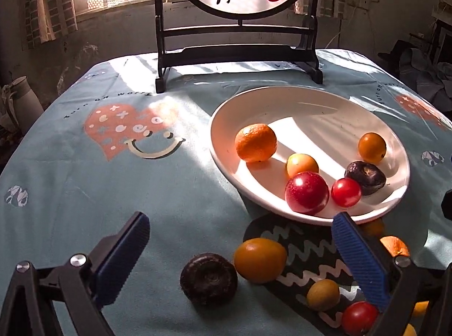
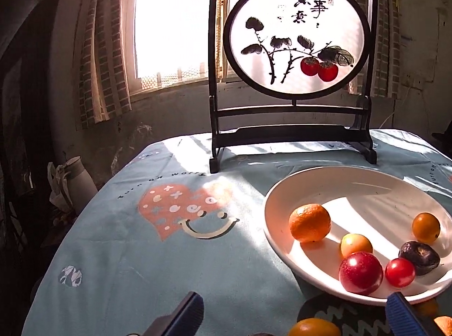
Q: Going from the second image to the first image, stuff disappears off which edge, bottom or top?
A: top
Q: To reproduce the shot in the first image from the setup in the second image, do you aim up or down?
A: down
